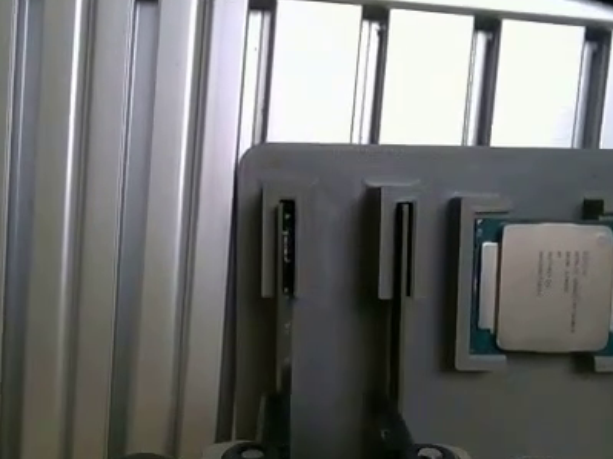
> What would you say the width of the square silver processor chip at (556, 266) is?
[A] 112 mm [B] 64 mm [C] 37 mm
[C] 37 mm
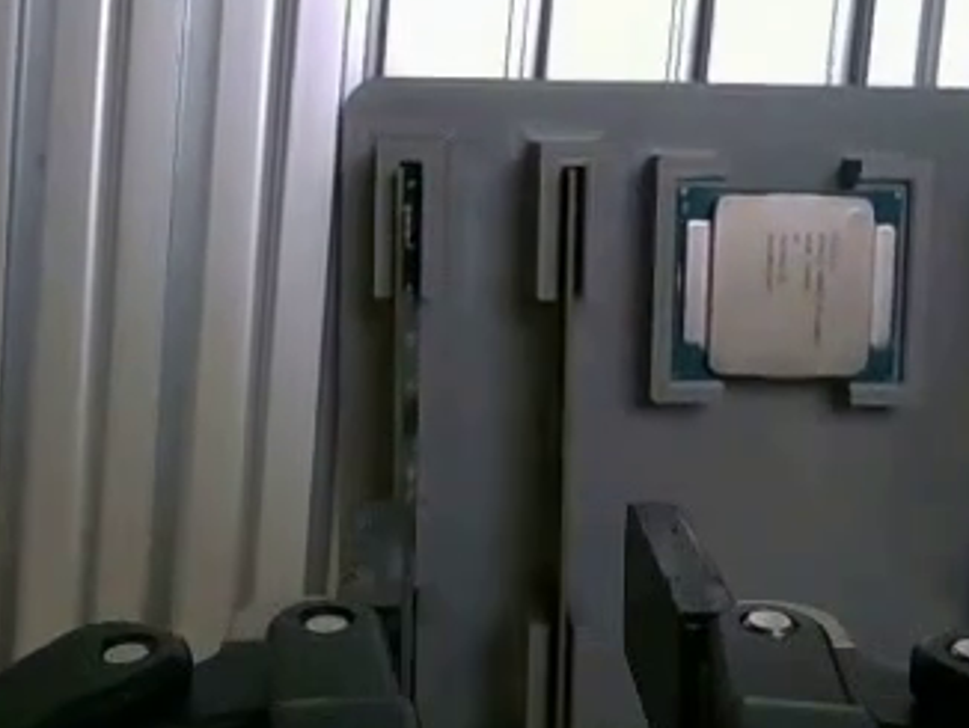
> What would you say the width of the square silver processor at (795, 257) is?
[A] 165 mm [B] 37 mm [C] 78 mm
[B] 37 mm
